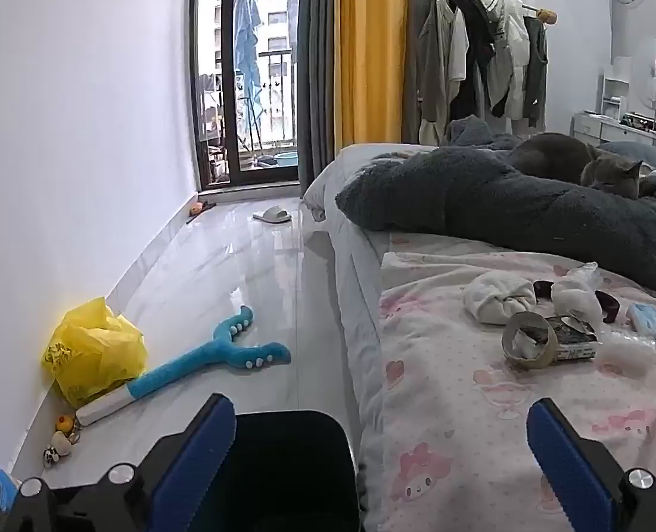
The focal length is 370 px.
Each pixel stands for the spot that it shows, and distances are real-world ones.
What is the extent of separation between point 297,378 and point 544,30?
227.3 centimetres

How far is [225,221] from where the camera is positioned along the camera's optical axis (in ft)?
6.584

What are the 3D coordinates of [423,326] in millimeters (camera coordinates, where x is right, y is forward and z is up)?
(97, 358, -61)

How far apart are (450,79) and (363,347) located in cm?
174.4

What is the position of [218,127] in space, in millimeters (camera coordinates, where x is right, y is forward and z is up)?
(-770, 2331, 958)

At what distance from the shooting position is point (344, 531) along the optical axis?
498 mm

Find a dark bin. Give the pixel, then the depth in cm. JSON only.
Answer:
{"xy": [274, 497], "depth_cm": 54.1}

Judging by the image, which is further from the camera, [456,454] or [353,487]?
[353,487]

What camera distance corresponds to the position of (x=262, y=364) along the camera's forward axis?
956 millimetres

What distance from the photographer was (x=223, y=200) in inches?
91.95

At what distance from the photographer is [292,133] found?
3.256 metres

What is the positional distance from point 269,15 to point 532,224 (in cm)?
311.5

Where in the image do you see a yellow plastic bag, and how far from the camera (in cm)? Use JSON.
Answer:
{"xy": [93, 351], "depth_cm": 79.4}

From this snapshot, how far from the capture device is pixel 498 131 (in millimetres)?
2164

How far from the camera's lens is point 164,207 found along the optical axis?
1775mm

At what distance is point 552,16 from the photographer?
162.0 centimetres

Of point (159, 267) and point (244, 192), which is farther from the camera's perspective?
point (244, 192)

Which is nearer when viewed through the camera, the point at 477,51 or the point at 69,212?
the point at 69,212

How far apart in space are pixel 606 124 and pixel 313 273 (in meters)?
2.139

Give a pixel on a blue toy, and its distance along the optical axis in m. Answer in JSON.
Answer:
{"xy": [203, 357], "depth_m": 0.943}
